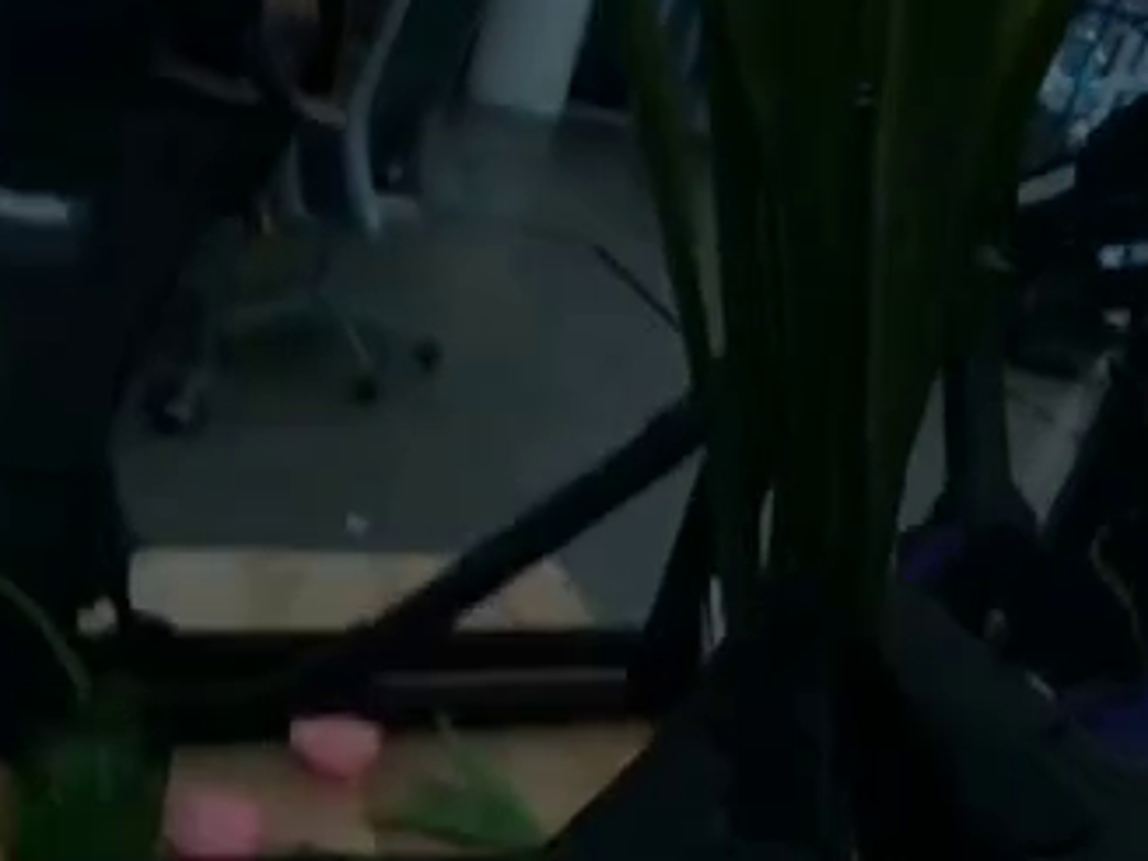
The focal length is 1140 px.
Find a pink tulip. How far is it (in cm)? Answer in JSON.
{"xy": [330, 740], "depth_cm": 59.1}
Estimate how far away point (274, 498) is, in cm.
243.2
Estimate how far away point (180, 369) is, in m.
2.67
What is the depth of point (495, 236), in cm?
480.4
